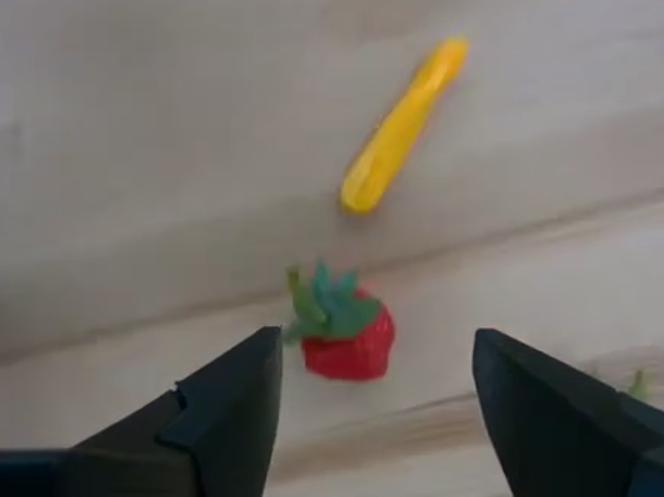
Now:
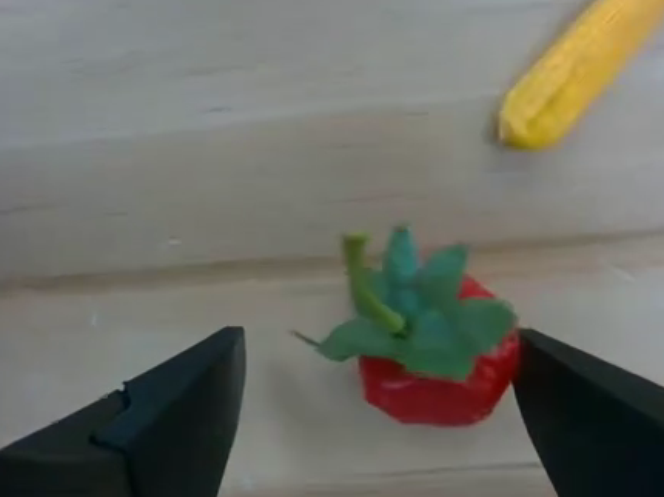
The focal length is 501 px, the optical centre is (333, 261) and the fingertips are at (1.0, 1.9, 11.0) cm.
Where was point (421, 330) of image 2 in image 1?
[336, 320]
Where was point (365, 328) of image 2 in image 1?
[304, 324]
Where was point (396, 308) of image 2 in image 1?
[321, 309]
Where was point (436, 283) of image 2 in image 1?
[342, 293]
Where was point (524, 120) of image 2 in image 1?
[352, 199]
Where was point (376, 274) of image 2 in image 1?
[308, 291]
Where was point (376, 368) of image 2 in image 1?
[311, 348]
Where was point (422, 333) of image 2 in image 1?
[337, 322]
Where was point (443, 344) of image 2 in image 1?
[348, 327]
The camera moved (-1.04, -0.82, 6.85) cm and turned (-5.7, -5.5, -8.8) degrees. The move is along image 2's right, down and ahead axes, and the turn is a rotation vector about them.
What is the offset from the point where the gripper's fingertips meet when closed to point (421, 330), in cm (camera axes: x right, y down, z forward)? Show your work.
In image 1: (336, 320)
Lens distortion: small
Corrected for the turn = (336, 320) rotated by (5.7, 5.5, 8.8) degrees = (379, 274)
Parallax in y = 274 - 330 = -56 px
Pixels from centre = 274 - 261 = 13 px
Depth = (focal length * move down - pixels from centre * move ahead) / parallax = (501 * (-0.82) - 13 * 6.85) / (-56) = (-410.82 - 89.05) / (-56) = -499.87 / (-56) = 8.9 cm
Right of the camera = (x - centre x) * depth / focal length = (421 - 333) * 8.9 / 501 = 1.6 cm
Down from the camera = (y - centre y) * depth / focal length = (330 - 261) * 8.9 / 501 = 1.2 cm
Offset = (right, down, depth) - fingertips = (1.6, 1.2, 8.9) - (1.0, 1.9, 11.0) = (0.6, -0.7, -2.1) cm
Is that point where the fingertips would close? maybe
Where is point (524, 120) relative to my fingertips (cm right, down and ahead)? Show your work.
In image 1: (352, 199)
Lens distortion: small
Corrected for the turn = (352, 199) rotated by (5.7, 5.5, 8.8) degrees = (415, 154)
Parallax in x = 415 - 524 = -109 px
Pixels from centre = 415 - 333 = 82 px
Depth = (focal length * move right - pixels from centre * move ahead) / parallax = (501 * (-1.04) - 82 * 6.85) / (-109) = (-521.04 - 561.7) / (-109) = -1082.74 / (-109) = 9.9 cm
Right of the camera = (x - centre x) * depth / focal length = (524 - 333) * 9.9 / 501 = 3.8 cm
Down from the camera = (y - centre y) * depth / focal length = (120 - 261) * 9.9 / 501 = -2.8 cm
Offset = (right, down, depth) - fingertips = (3.8, -2.8, 9.9) - (1.0, 1.9, 11.0) = (2.8, -4.7, -1.1) cm
Is that point where the fingertips would close? no
